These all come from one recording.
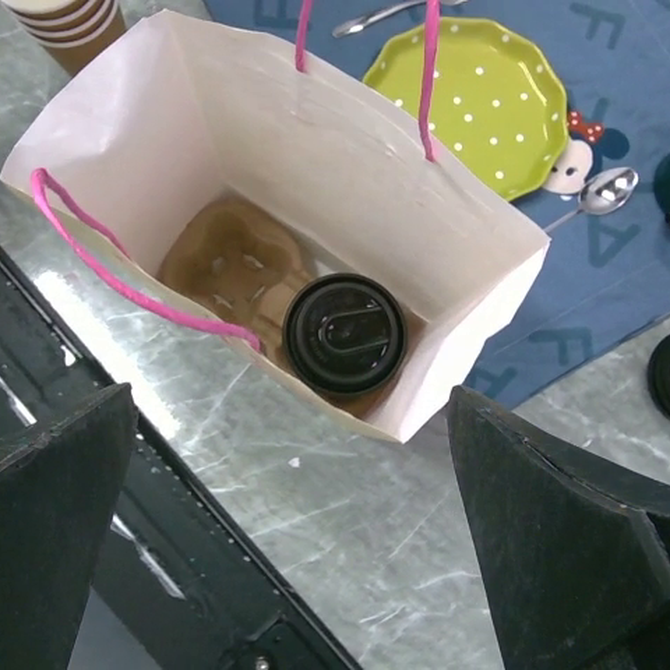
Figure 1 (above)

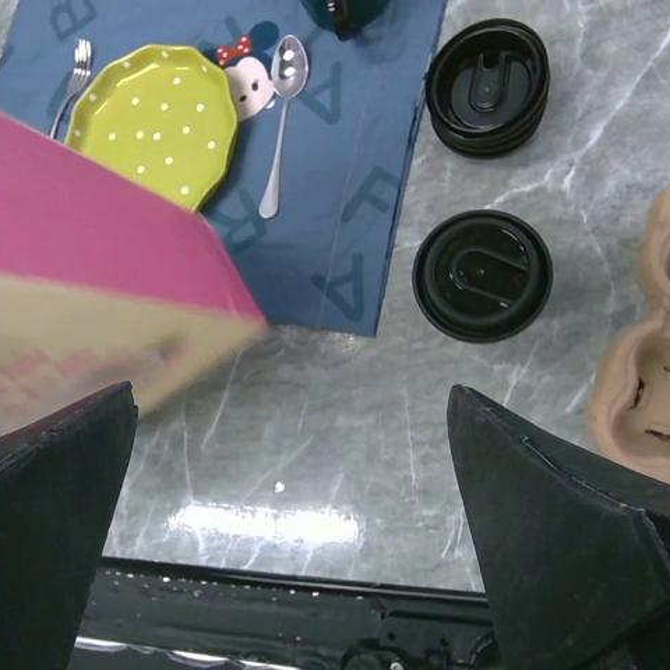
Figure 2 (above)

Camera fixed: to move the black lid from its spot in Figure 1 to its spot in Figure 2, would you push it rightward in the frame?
yes
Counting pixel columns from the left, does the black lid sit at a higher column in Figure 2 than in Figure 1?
yes
